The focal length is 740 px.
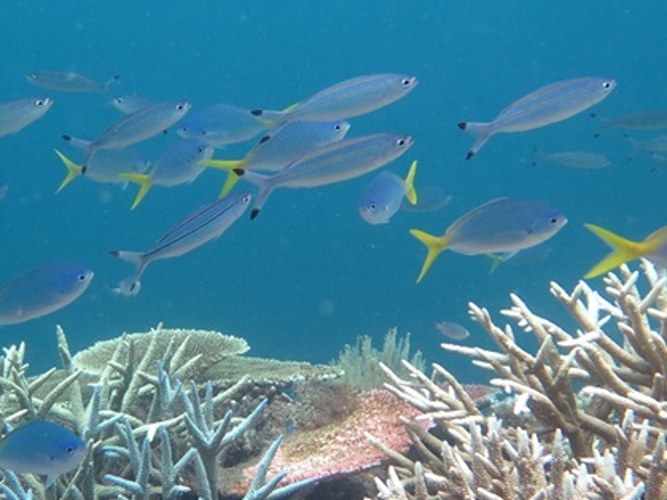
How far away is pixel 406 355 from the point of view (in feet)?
24.8

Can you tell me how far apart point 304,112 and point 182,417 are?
2636 millimetres

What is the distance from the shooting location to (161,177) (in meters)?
5.70

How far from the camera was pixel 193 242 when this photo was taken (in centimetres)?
451

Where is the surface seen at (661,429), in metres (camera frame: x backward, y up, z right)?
(-2.87, -0.64, 1.16)

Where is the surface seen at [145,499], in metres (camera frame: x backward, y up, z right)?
(-3.32, -1.15, -0.87)

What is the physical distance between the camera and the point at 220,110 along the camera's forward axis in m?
6.00

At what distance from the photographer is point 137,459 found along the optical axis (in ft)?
11.1

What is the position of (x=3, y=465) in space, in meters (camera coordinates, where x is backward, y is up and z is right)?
(-3.06, -0.94, -1.44)

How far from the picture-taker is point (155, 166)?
5.71 meters

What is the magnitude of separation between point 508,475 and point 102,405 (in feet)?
9.17

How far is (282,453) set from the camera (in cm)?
431

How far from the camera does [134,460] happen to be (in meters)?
3.40

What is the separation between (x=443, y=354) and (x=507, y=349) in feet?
81.2

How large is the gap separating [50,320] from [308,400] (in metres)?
33.1

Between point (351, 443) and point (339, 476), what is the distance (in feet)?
0.89

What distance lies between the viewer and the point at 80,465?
3.69 metres

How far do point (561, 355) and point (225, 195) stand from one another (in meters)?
2.42
